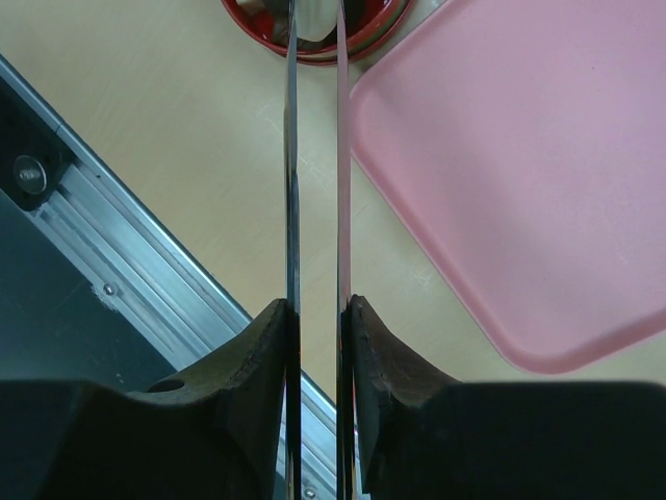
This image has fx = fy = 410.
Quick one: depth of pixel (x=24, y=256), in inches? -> around 13.9 inches
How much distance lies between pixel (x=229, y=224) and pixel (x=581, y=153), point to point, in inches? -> around 8.7 inches
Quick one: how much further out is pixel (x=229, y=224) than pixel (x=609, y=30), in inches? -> around 3.7 inches
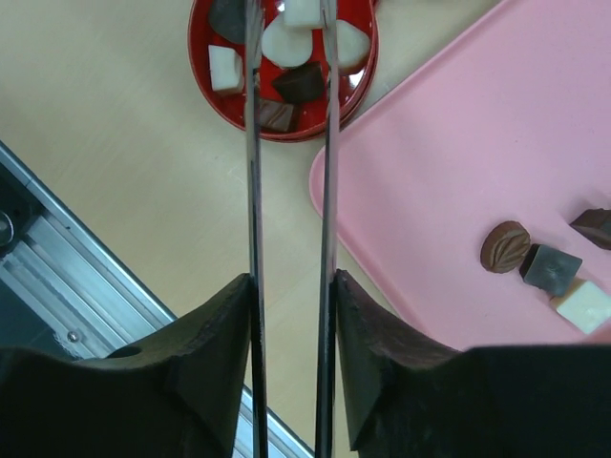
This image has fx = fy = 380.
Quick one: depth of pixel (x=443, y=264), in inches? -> around 10.1 inches
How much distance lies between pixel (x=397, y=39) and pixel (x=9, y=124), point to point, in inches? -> around 11.4 inches
